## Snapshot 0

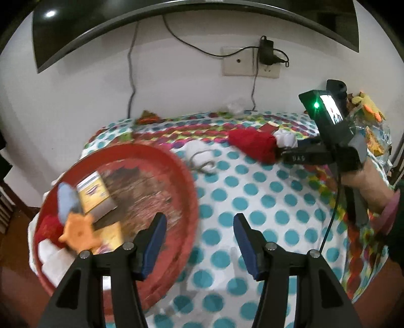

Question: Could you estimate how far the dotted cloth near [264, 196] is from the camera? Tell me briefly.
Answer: Somewhere near 0.20 meters.

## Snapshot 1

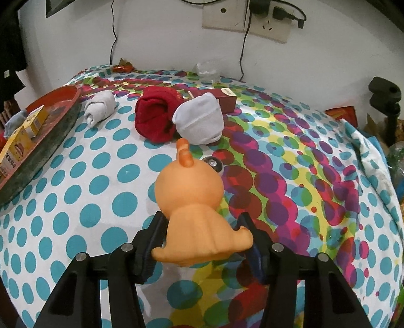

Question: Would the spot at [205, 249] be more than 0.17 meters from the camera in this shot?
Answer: no

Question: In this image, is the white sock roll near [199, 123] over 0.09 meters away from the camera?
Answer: yes

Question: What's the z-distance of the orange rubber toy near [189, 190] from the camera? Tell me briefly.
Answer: It's 0.09 meters away.

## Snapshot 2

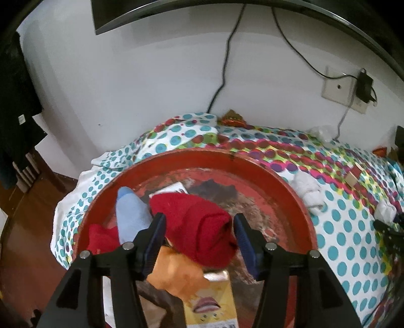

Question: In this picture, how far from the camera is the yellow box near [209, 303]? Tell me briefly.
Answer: I'd say 0.10 meters.

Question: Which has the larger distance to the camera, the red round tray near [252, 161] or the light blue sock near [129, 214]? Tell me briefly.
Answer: I'd go with the red round tray.

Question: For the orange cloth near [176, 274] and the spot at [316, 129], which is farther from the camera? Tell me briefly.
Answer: The spot at [316, 129] is the farther one.

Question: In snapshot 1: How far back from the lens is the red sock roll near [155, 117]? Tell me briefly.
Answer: I'd say 0.15 meters.

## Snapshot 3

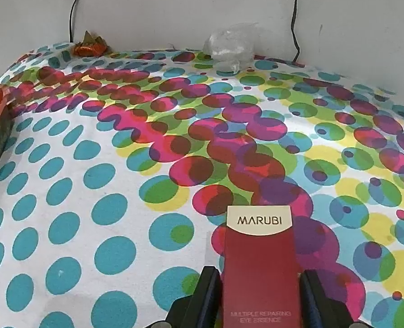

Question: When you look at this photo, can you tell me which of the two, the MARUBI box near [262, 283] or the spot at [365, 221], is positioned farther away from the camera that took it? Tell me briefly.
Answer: The spot at [365, 221].

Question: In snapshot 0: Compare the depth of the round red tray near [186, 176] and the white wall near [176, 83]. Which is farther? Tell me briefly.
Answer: The white wall, by depth.

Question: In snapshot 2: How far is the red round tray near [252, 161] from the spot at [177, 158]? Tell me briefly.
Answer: Somewhere around 0.12 meters.

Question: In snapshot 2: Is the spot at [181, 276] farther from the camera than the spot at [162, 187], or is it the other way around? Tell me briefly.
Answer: Farther: the spot at [162, 187]

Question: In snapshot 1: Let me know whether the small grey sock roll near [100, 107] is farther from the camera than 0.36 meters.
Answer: no

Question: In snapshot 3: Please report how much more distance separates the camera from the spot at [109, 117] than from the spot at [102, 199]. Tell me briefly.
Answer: 0.06 meters.

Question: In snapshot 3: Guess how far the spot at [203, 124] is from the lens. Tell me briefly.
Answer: Roughly 0.20 meters.

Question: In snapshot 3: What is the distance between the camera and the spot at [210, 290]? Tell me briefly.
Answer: 0.09 meters or so.

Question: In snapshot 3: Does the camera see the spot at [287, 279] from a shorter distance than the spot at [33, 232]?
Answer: yes

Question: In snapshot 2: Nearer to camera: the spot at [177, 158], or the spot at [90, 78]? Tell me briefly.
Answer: It looks like the spot at [177, 158] is nearer.

